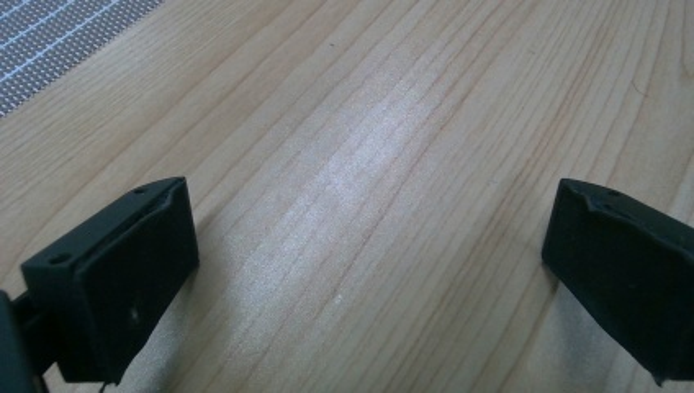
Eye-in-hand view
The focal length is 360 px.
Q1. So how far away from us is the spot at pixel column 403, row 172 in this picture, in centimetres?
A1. Estimated at 10.4 centimetres.

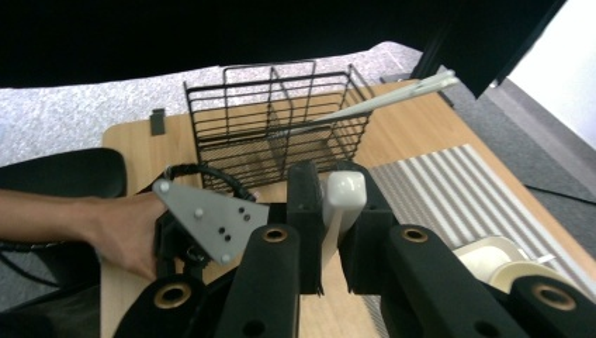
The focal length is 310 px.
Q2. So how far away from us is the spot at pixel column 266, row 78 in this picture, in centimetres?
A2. Estimated at 160.5 centimetres.

